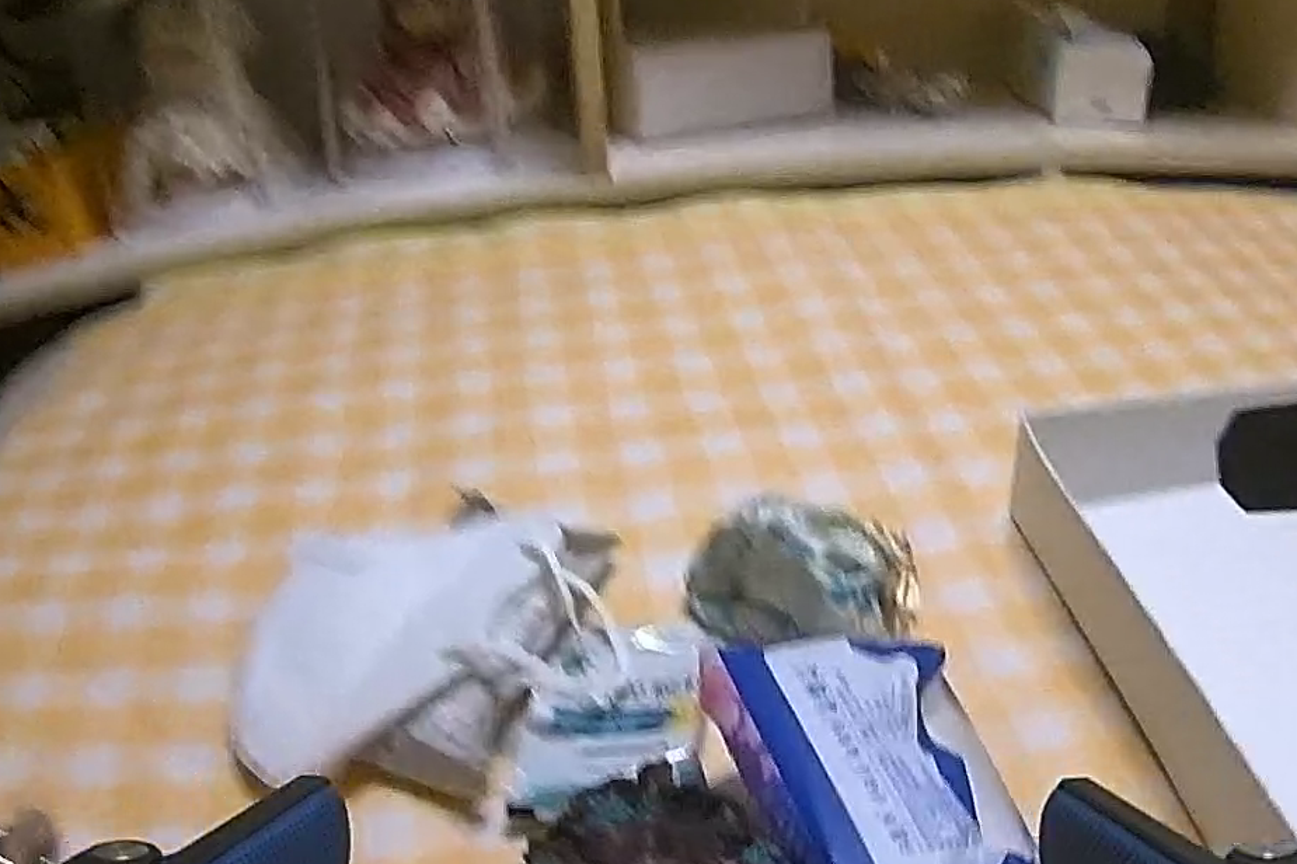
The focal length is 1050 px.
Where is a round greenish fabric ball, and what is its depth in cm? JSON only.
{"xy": [797, 565], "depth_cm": 37.4}
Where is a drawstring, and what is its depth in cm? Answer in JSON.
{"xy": [362, 643], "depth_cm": 37.9}
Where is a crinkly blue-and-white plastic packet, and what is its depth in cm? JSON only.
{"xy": [881, 783], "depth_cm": 28.0}
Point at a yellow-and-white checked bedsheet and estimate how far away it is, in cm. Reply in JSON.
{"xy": [698, 362], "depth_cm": 56.6}
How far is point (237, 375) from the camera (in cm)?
56.4
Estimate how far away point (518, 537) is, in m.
0.42
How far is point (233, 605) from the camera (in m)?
0.42
